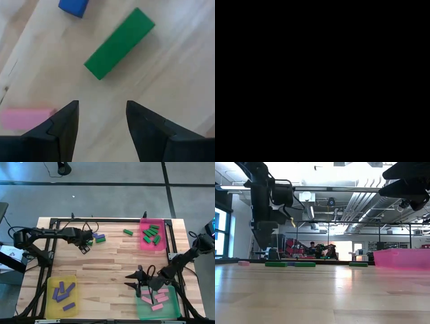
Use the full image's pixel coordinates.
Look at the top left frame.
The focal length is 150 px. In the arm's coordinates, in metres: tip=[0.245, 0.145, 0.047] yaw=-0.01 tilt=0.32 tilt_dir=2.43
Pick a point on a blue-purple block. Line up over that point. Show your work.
Blue-purple block: at (74, 7)
Spot straight below the gripper: (113, 91)
Gap right in the picture ≈ -0.040 m
Gap up in the picture ≈ 0.091 m
Picture right, in the arm's axes = (cos(yaw), sin(yaw)) = (cos(-0.01), sin(-0.01)) = (1.000, -0.010)
Picture up, in the arm's axes = (-sin(yaw), cos(yaw)) = (0.010, 1.000)
Move = gap right * picture right + gap up * picture up = -0.040 * (1.000, -0.010) + 0.091 * (0.010, 1.000) = (-0.039, 0.091) m
New position = tip + move = (0.245, 0.145) + (-0.039, 0.091) = (0.206, 0.236) m
Distance to move = sqrt((-0.039)^2 + 0.091^2) = 0.099 m
Lined up to begin with (within 0.02 m)? 0.099 >= 0.02, so no
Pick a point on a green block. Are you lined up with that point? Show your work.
Green block: at (119, 43)
Spot straight below the gripper: (113, 91)
Gap right in the picture ≈ 0.007 m
Gap up in the picture ≈ 0.052 m
Picture right, in the arm's axes = (cos(yaw), sin(yaw)) = (cos(-0.01), sin(-0.01)) = (1.000, -0.010)
Picture up, in the arm's axes = (-sin(yaw), cos(yaw)) = (0.010, 1.000)
Move = gap right * picture right + gap up * picture up = 0.007 * (1.000, -0.010) + 0.052 * (0.010, 1.000) = (0.008, 0.052) m
New position = tip + move = (0.245, 0.145) + (0.008, 0.052) = (0.253, 0.197) m
Distance to move = sqrt(0.008^2 + 0.052^2) = 0.053 m
Lined up (within 0.02 m)? 0.053 >= 0.02, so no
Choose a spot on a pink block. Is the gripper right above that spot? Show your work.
Pink block: at (25, 118)
Spot straight below the gripper: (113, 91)
Gap right in the picture ≈ -0.123 m
Gap up in the picture ≈ -0.044 m
Picture right, in the arm's axes = (cos(yaw), sin(yaw)) = (cos(-0.01), sin(-0.01)) = (1.000, -0.010)
Picture up, in the arm's axes = (-sin(yaw), cos(yaw)) = (0.010, 1.000)
Move = gap right * picture right + gap up * picture up = -0.123 * (1.000, -0.010) + (-0.044) * (0.010, 1.000) = (-0.123, -0.043) m
New position = tip + move = (0.245, 0.145) + (-0.123, -0.043) = (0.122, 0.102) m
Distance to move = sqrt((-0.123)^2 + (-0.043)^2) = 0.130 m
Lined up (within 0.02 m)? 0.130 >= 0.02, so no
